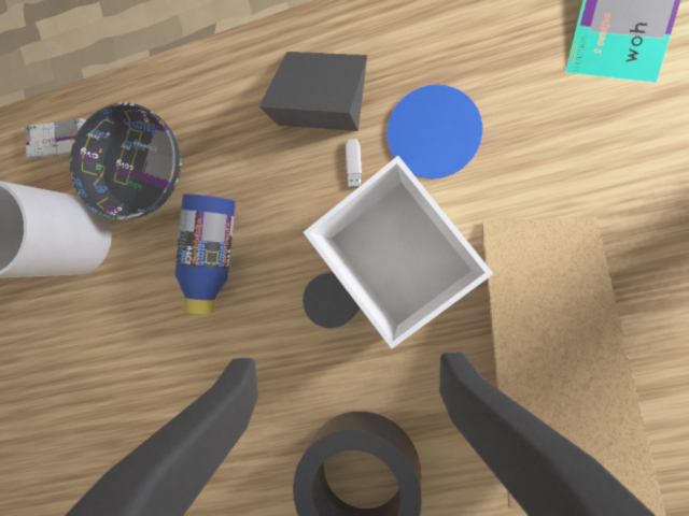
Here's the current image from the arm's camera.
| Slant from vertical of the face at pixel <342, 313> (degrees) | 90 deg |
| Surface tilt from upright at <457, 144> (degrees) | 90 deg |
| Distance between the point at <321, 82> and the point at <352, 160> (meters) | 0.076 m |
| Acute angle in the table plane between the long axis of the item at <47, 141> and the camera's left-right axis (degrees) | 4 deg |
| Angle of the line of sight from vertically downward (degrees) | 10 deg |
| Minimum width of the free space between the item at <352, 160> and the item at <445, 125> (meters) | 0.027 m |
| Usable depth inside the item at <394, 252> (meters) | 0.083 m |
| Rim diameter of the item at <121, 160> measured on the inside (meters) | 0.109 m |
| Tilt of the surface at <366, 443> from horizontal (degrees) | 0 deg |
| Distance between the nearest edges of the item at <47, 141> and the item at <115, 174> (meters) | 0.016 m |
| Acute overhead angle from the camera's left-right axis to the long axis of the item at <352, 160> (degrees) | 87 deg |
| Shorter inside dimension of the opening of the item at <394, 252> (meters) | 0.085 m |
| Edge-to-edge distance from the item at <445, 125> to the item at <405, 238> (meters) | 0.007 m |
